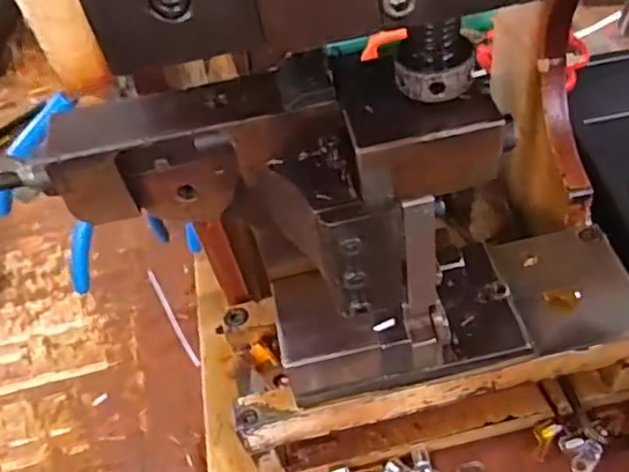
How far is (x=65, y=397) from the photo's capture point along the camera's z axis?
479 millimetres

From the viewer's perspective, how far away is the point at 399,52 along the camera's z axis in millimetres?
240

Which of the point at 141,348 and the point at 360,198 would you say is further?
the point at 141,348

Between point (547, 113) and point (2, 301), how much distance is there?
442 millimetres

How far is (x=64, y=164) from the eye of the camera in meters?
0.260

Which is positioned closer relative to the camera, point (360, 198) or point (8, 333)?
point (360, 198)

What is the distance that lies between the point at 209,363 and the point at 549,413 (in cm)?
23.0

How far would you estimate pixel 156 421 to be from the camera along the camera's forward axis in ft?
1.484

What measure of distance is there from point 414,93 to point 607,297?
199mm

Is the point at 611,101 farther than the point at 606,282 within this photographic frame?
Yes

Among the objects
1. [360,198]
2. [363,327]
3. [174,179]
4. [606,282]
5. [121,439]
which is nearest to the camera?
[360,198]

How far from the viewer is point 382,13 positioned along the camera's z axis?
0.207m

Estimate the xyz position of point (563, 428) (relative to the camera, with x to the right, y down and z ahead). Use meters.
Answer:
(0.152, 0.117, 0.382)

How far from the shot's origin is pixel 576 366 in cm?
35.3

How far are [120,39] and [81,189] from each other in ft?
0.276

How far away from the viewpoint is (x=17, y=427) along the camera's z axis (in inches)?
18.37

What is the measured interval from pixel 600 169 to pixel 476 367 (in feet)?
0.658

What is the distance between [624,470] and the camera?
14.49 inches

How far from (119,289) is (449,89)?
0.381 meters

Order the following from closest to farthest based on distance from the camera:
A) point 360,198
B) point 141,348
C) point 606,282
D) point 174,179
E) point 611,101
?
point 360,198, point 174,179, point 606,282, point 141,348, point 611,101

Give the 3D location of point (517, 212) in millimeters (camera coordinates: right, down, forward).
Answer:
(155, -18, 494)

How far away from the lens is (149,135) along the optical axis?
25.8cm

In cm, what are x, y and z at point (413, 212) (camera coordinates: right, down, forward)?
(3.9, -0.9, 25.7)
